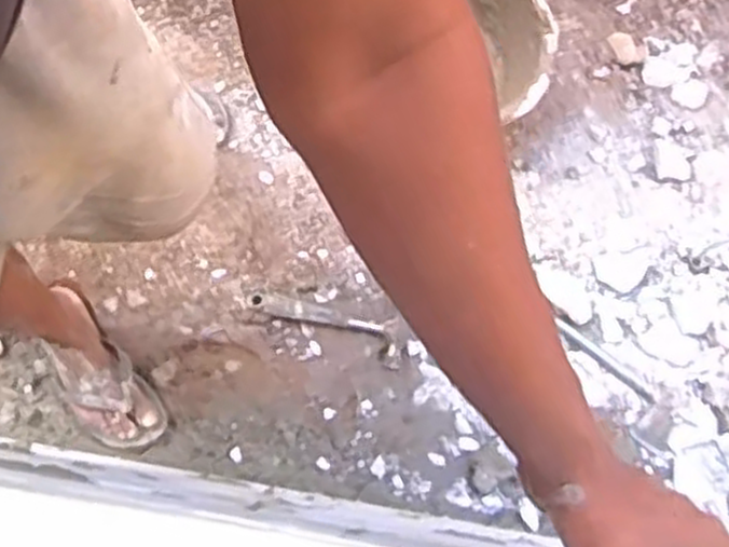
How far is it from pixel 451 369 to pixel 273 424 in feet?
2.776

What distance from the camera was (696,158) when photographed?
1.367 metres

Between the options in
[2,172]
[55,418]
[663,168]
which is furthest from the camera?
[663,168]

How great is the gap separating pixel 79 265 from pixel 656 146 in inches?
35.56

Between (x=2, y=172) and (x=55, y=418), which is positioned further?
(x=55, y=418)

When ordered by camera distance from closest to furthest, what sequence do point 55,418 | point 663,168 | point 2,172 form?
point 2,172
point 55,418
point 663,168

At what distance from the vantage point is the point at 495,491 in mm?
1240

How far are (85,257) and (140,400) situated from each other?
0.238m

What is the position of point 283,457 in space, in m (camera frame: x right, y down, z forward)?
(-0.118, 0.255, 1.241)

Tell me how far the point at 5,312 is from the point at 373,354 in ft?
1.780

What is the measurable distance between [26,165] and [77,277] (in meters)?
0.711

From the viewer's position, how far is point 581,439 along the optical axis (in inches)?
18.22

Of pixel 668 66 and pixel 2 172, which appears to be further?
pixel 668 66

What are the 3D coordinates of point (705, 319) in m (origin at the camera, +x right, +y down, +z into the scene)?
(0.483, 0.061, 1.327)

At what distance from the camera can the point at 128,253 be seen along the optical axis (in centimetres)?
129.0

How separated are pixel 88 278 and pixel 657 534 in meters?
0.999

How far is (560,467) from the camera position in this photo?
469 millimetres

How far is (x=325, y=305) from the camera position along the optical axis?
1.277 m

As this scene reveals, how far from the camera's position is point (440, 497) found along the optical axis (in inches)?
48.46

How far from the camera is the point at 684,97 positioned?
1.392 metres

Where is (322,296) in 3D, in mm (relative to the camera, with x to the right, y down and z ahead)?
(-64, 32, 1282)

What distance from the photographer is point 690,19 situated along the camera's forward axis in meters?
1.429

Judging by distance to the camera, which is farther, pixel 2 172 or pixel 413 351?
pixel 413 351
